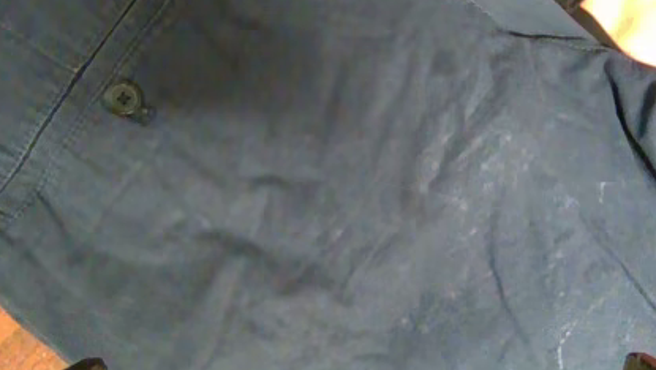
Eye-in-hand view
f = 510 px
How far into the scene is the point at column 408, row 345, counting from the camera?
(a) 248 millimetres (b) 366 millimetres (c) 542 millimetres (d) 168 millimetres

(a)

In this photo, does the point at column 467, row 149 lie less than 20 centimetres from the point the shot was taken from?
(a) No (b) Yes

(a)

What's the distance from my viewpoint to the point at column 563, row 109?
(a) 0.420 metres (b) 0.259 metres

(b)

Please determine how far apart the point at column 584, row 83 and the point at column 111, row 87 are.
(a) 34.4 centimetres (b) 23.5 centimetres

(b)

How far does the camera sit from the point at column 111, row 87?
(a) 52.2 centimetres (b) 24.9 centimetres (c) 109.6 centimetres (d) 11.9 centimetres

(b)

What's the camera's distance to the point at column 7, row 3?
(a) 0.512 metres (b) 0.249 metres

(b)

